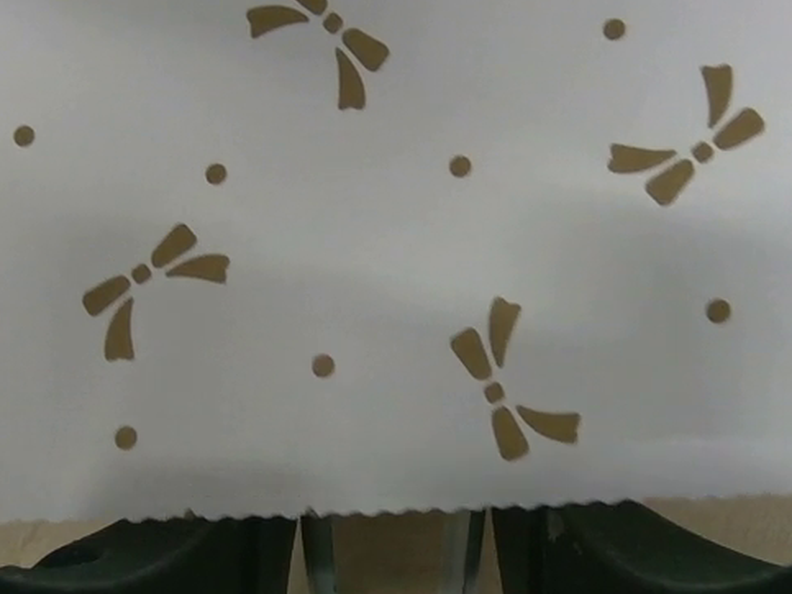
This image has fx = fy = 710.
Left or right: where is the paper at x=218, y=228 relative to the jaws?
Left.
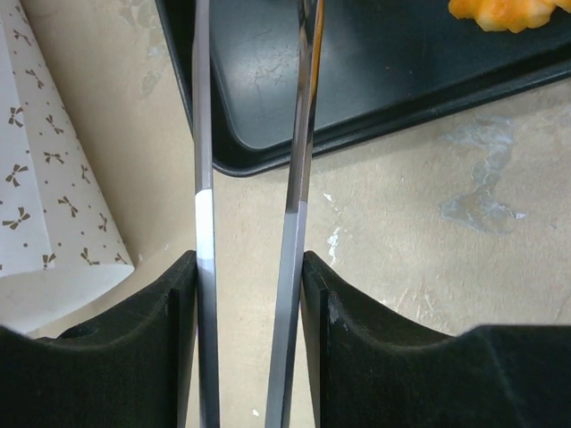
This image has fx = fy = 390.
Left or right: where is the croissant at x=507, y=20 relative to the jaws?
Right.
